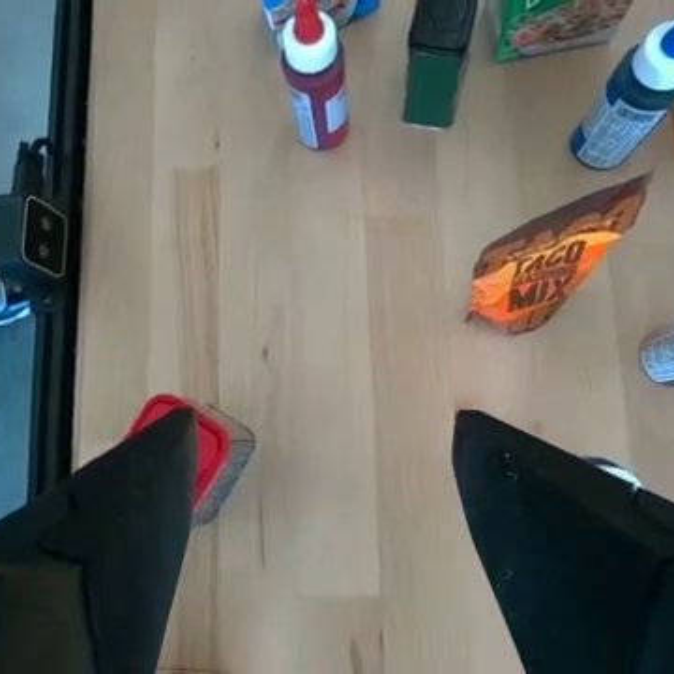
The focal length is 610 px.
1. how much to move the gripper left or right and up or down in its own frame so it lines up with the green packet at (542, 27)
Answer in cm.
right by 14.8, up by 10.0
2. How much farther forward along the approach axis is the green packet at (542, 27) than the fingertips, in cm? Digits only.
30.4
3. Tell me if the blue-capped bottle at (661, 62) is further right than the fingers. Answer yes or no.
Yes.
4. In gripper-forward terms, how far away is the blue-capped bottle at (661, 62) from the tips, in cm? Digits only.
20.8
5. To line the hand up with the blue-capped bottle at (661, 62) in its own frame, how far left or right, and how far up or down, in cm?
right by 16.8, up by 7.5
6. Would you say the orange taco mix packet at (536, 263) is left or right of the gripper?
right
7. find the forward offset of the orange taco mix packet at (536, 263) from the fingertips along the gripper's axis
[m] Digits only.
0.185
